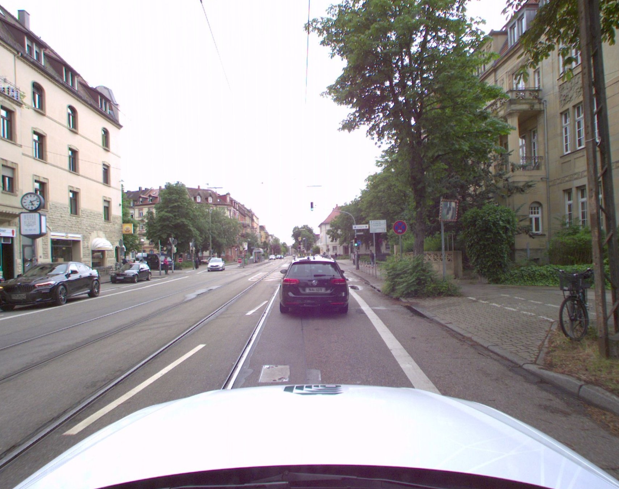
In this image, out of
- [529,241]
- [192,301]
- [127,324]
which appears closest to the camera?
[127,324]

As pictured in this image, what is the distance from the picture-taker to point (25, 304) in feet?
40.2

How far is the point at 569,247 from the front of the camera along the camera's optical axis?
1602cm

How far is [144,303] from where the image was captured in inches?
476

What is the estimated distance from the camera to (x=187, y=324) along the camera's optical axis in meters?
7.87

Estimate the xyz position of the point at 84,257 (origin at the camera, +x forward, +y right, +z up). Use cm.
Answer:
(2965, -1916, -114)

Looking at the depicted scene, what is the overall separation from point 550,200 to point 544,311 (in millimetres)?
14069

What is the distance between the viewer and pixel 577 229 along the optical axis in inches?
670

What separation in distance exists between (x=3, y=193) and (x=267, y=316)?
822 inches

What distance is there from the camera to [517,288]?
40.8 ft

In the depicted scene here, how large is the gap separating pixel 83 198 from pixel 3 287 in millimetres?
20819

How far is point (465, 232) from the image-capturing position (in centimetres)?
1547

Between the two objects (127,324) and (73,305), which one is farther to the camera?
(73,305)

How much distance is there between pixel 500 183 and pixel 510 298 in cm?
1267

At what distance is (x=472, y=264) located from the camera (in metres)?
15.2

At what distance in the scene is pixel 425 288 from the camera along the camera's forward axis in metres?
12.0

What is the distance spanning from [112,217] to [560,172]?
36.4m

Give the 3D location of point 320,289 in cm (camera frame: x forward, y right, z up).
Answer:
(822, 24, -106)

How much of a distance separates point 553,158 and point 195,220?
156 feet

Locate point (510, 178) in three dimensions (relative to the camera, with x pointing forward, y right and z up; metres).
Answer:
(19.75, 11.22, 3.62)

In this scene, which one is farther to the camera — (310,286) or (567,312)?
(310,286)

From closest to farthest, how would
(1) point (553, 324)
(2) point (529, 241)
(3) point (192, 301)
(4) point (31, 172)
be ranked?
(1) point (553, 324) → (3) point (192, 301) → (2) point (529, 241) → (4) point (31, 172)

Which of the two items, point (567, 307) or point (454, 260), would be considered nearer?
point (567, 307)
